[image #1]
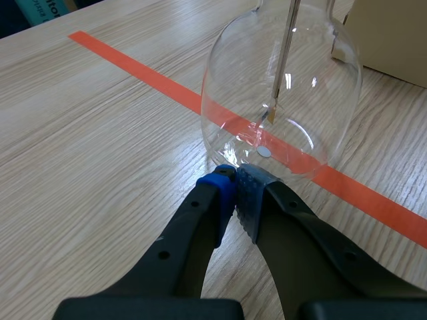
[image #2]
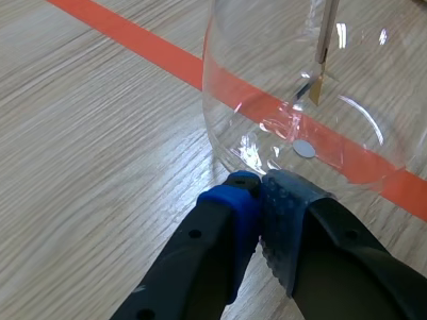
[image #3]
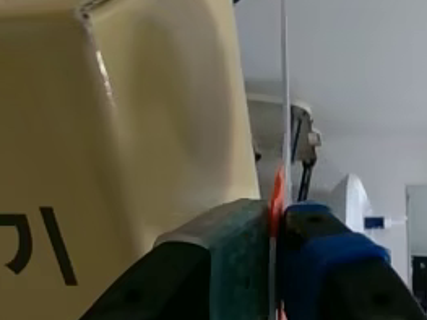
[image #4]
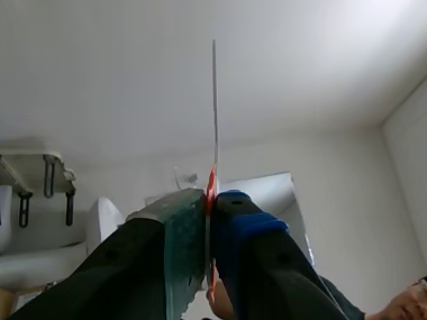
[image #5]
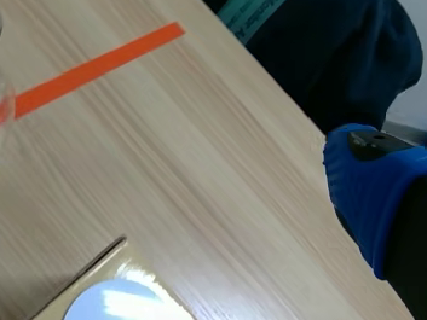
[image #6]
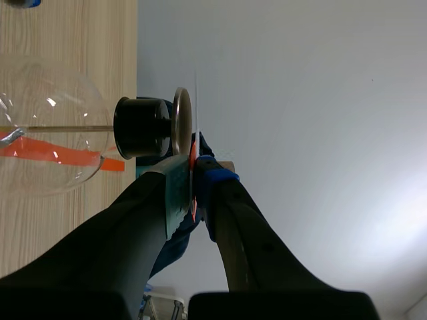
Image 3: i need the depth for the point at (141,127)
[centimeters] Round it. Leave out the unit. 14
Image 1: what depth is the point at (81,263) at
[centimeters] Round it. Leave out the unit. 15
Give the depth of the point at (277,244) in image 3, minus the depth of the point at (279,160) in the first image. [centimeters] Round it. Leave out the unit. -6
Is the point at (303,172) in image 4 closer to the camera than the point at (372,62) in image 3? No
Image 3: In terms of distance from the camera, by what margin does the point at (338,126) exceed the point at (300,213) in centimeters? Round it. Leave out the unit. 245
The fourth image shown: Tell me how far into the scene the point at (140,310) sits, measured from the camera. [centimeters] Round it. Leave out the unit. 9
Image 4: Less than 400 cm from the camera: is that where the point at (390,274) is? Yes
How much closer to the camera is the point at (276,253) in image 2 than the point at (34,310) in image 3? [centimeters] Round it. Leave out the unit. 4
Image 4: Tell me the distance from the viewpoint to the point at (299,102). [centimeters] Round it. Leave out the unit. 230
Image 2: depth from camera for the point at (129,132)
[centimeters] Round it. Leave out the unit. 21
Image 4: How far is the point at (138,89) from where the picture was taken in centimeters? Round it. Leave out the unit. 192
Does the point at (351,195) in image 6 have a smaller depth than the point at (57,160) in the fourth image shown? Yes
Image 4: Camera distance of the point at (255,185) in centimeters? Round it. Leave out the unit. 271
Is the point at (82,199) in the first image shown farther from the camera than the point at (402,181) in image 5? Yes
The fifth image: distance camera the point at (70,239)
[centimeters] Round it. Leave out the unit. 39
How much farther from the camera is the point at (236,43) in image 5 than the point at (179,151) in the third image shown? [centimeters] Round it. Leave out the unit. 43
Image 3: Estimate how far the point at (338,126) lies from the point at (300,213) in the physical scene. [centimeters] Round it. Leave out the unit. 250
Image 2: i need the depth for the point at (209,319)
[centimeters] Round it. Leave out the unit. 9
